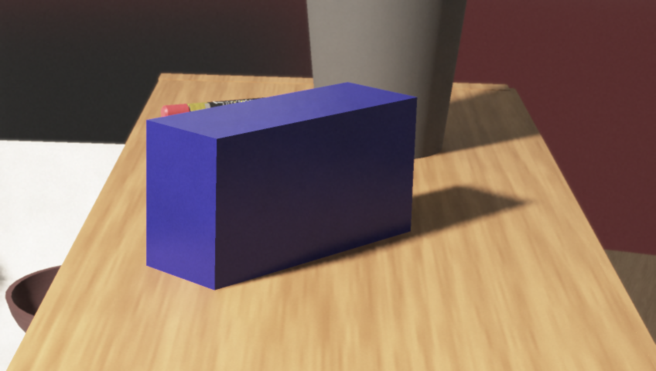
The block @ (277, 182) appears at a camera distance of 53.6 centimetres.
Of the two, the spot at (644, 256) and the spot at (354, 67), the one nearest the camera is the spot at (354, 67).
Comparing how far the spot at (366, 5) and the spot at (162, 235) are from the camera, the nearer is the spot at (162, 235).
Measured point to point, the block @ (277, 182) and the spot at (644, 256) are 459.0 centimetres apart.
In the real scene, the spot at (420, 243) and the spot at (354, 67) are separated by 12.9 centimetres, point to point.
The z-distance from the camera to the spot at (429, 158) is 70.6 centimetres.
